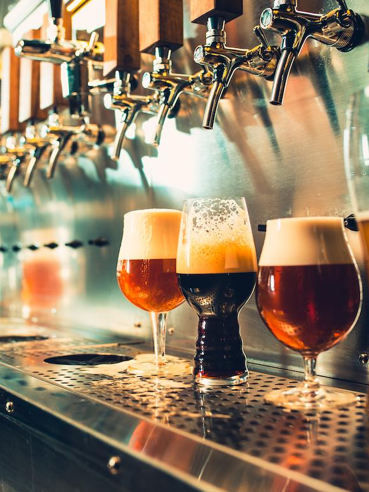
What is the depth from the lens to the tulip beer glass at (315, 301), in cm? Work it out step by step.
Edge pixels: (308, 217), (308, 410)
True size across the view ≈ 22.9 cm
Size in pixels = 410 - 217 = 193 px
Focal length ≈ 620 px
Depth = focal length * true size / size in pixels = 620 * 22.9 / 193 = 73.6 cm
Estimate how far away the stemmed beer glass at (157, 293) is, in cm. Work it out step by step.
Edge pixels: (147, 209), (155, 374)
True size across the view ≈ 26.9 cm
Size in pixels = sqrt((155 - 147)^2 + (374 - 209)^2) = 165 px
Depth = focal length * true size / size in pixels = 620 * 26.9 / 165 = 101.1 cm
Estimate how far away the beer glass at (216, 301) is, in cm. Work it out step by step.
Edge pixels: (216, 198), (216, 386)
True size across the view ≈ 26.6 cm
Size in pixels = 386 - 198 = 188 px
Depth = focal length * true size / size in pixels = 620 * 26.6 / 188 = 87.7 cm
